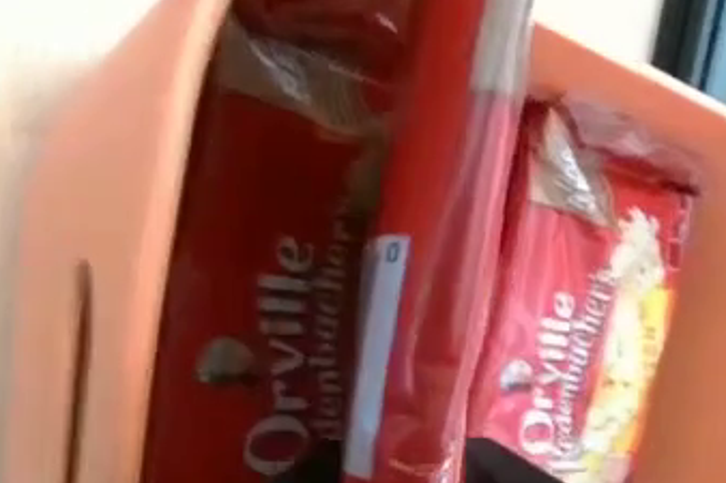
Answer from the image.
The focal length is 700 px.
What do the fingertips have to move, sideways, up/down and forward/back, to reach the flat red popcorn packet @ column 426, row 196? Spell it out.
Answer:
zero centimetres to the right, four centimetres up, one centimetre back
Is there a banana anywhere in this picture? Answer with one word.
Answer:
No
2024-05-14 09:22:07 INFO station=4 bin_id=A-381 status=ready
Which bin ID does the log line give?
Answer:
The log line gives the bin ID as A-381.
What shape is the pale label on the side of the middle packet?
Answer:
A long, narrow rectangle
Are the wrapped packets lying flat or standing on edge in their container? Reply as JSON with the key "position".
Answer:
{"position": "standing on edge"}
